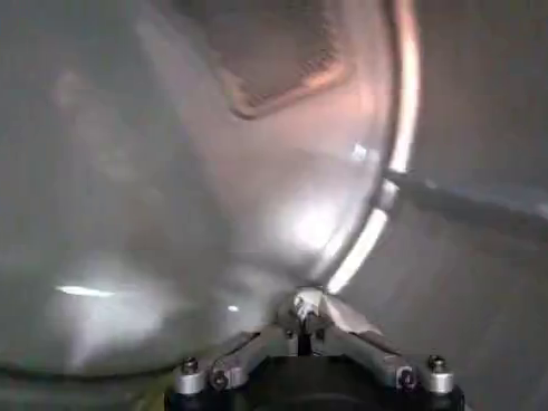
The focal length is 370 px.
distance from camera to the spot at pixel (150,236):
16.5 in
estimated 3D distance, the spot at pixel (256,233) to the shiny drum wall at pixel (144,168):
6.0 in
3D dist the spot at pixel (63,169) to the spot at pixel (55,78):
3.4 in
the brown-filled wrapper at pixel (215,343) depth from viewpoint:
not visible
